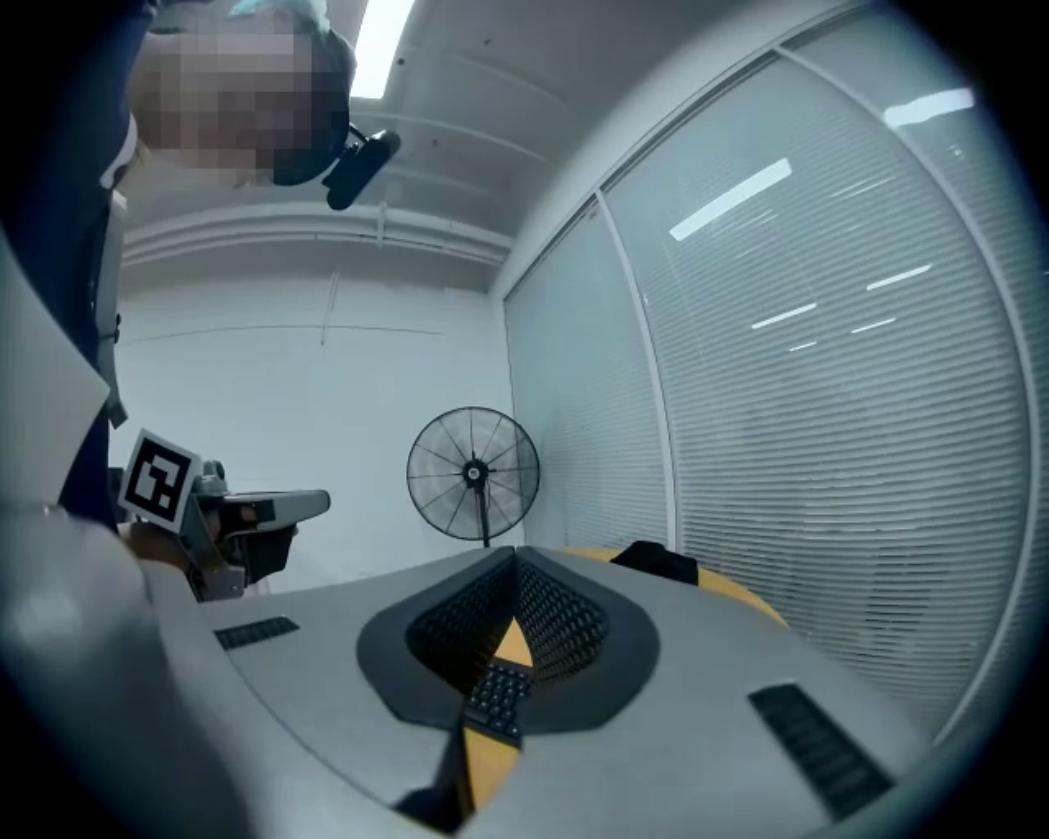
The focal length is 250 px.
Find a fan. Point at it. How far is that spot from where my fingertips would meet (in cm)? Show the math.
Where the fingertips would meet: pixel (510, 539), depth ≈ 10.7 cm
Fan: pixel (471, 461), depth ≈ 137.4 cm
Forward = object depth - fingertip depth = 137.4 - 10.7 = 126.7 cm
Right of the fingertips ≈ -30.0 cm
Down from the fingertips ≈ 16.6 cm
Straight-line distance = sqrt(forward^2 + right^2 + down^2) = sqrt(126.7^2 + (-30.0)^2 + 16.6^2) = 131.3 cm
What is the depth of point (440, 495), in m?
1.292
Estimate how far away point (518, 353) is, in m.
1.647
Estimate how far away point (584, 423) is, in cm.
114.8
